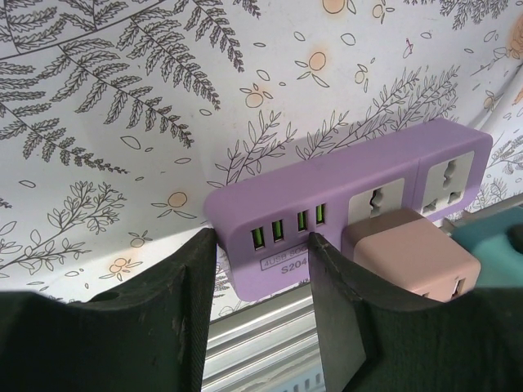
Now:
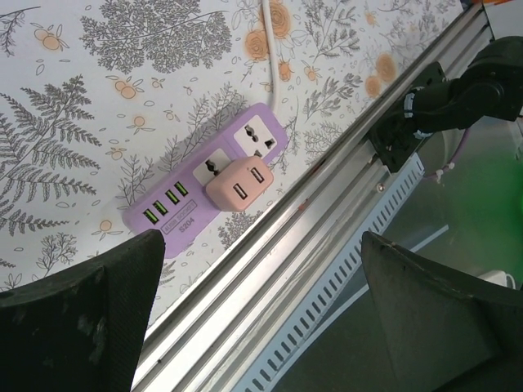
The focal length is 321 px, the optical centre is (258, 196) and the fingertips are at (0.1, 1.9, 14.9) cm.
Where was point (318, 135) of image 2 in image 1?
[481, 191]
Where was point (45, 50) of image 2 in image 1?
out of view
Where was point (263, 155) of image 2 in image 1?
[436, 209]
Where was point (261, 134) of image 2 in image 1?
[456, 179]
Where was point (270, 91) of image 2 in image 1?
[487, 108]
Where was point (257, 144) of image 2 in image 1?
[442, 190]
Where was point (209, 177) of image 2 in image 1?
[363, 215]
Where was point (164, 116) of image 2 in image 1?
[353, 72]
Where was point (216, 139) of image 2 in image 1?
[404, 156]
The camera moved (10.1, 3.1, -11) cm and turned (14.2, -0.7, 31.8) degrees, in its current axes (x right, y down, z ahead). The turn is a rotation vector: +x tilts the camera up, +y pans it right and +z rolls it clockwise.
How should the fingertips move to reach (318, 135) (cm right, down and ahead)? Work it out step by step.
Same point in image 1: (481, 191)
Lens distortion: small
Corrected for the turn = (481, 191) rotated by (-14.2, 0.7, -31.8) degrees = (468, 150)
Parallax in x = 468 - 318 = 150 px
Pixels from centre = 468 - 258 = 210 px
Depth = (focal length × move right - pixels from centre × move ahead) / parallax = (321 × 10.1 - 210 × (-11)) / 150 = (3242.1 - (-2310)) / 150 = 5552.1 / 150 = 37.0 cm
Right of the camera = (x - centre x) × depth / focal length = (318 - 258) × 37.0 / 321 = 6.9 cm
Down from the camera = (y - centre y) × depth / focal length = (135 - 196) × 37.0 / 321 = -7.0 cm
From the fingertips = (right, down, depth) - fingertips = (6.9, -7.0, 37.0) - (0.1, 1.9, 14.9) = (6.8, -8.9, 22.1) cm
Between the fingers? no
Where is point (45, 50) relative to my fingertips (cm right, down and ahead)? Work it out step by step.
Same point in image 1: out of view, so can't triangulate
Depth by eye ≈ 23.0 cm
Right of the camera ≈ -15.5 cm
Down from the camera ≈ -10.6 cm
From the fingertips = (right, down, depth) - fingertips = (-15.5, -10.6, 23.0) - (0.1, 1.9, 14.9) = (-15.6, -12.5, 8.1) cm
Between the fingers? no
